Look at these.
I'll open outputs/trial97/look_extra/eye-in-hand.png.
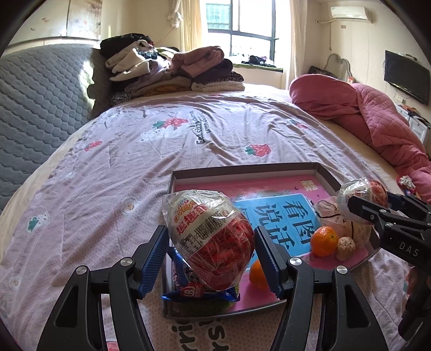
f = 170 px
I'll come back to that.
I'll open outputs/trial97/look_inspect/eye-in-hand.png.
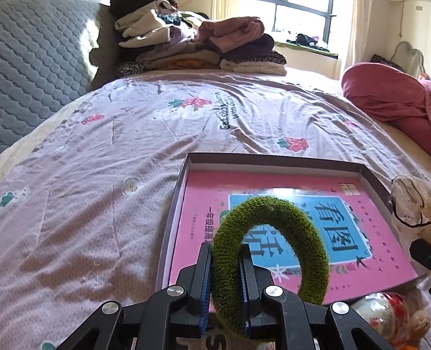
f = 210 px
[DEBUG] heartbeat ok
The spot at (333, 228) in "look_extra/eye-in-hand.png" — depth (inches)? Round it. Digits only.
7
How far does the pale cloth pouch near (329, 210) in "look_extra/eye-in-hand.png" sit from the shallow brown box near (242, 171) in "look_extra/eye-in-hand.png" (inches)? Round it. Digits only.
7
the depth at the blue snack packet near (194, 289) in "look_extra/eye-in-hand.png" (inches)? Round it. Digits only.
5
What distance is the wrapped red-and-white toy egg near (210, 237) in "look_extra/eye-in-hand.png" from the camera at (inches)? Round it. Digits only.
4
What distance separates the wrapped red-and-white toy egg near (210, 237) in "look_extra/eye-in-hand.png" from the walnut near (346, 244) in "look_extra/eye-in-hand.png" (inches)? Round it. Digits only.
8
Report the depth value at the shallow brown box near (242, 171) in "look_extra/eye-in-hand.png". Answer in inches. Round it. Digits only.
12
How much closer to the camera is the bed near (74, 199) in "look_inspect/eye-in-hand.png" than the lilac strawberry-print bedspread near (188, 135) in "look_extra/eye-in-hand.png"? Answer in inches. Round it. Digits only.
7
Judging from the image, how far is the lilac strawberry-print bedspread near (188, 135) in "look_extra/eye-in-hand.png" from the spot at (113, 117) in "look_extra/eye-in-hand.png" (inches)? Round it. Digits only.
17
